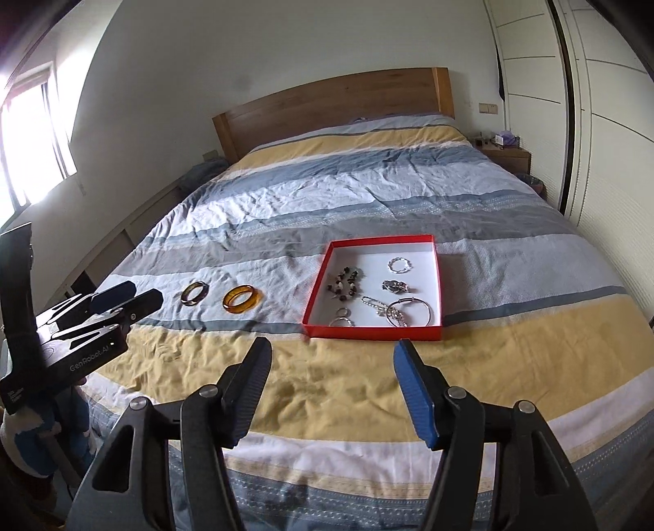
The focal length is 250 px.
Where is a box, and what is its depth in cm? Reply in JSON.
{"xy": [371, 255], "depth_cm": 50.0}
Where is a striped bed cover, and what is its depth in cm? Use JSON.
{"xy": [541, 323], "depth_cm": 28.5}
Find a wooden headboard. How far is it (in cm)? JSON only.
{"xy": [307, 108], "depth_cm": 154.3}
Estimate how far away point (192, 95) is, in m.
1.481
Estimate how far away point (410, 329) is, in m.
0.325
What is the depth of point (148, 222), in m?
1.535
